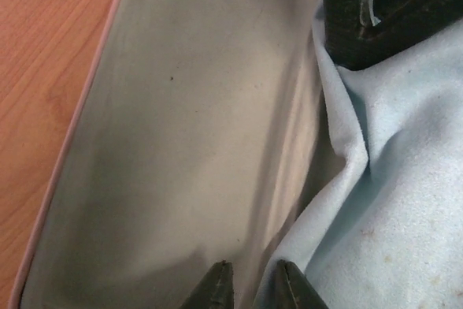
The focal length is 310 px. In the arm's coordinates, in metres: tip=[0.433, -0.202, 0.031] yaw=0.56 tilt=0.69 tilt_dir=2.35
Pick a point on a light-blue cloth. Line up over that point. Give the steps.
Light-blue cloth: at (398, 243)
Where the gripper would land: (253, 281)
Gap right in the picture ≈ 0.040 m
Gap up in the picture ≈ 0.011 m
Picture right, in the arm's axes = (cos(yaw), sin(yaw)) = (cos(0.56), sin(0.56)) = (0.847, 0.531)
Picture up, in the arm's axes = (-sin(yaw), cos(yaw)) = (-0.531, 0.847)
Move = gap right · picture right + gap up · picture up = 0.040 · (0.847, 0.531) + 0.011 · (-0.531, 0.847) = (0.028, 0.031) m
Goal = tip + move = (0.433, -0.202) + (0.028, 0.031) = (0.461, -0.171) m
Length of the move = √(0.028² + 0.031²) = 0.042 m
Lined up already (within 0.02 m)? 0.042 ≥ 0.02, so no
